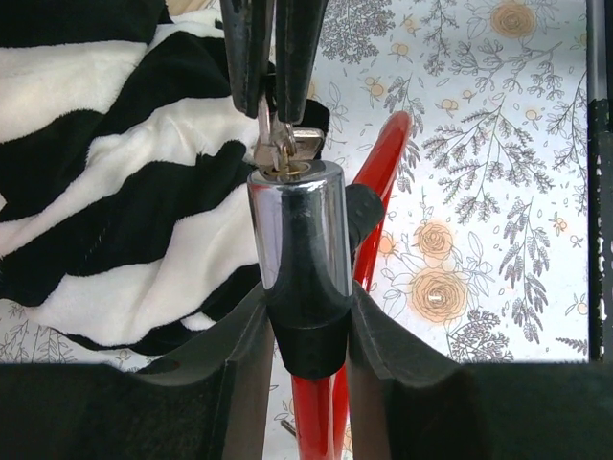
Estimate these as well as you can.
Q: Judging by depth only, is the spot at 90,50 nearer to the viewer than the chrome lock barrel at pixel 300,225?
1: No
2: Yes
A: 1
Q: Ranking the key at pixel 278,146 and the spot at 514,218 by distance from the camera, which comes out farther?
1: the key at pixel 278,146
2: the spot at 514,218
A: 2
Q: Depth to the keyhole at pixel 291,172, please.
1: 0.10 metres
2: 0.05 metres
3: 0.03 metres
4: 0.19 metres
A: 1
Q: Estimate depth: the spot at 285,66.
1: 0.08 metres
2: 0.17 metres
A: 1
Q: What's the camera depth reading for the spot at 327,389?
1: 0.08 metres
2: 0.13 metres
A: 2
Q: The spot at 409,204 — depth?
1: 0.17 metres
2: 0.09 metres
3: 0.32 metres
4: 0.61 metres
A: 3
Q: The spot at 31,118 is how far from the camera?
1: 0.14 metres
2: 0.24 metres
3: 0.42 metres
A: 2
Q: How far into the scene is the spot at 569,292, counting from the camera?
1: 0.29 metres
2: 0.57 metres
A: 1
